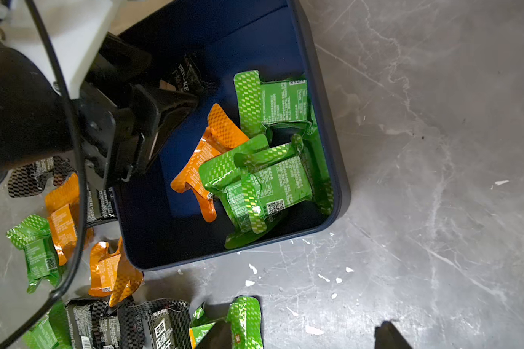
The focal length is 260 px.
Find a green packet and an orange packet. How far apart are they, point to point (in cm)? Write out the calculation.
Green packet: at (30, 238), depth ≈ 31.8 cm
Orange packet: at (63, 199), depth ≈ 31.6 cm
Offset in the image plane ≈ 6.3 cm
Depth offset = 31.8 - 31.6 = 0.2 cm
Distance = √(offset in the image plane² + depth offset²) = √(6.3² + 0.2²) = 6.3 cm
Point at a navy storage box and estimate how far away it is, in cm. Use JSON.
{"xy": [238, 21], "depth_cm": 23.7}
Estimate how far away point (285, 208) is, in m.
0.22
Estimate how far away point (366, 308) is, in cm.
21.7
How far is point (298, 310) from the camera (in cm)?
23.4
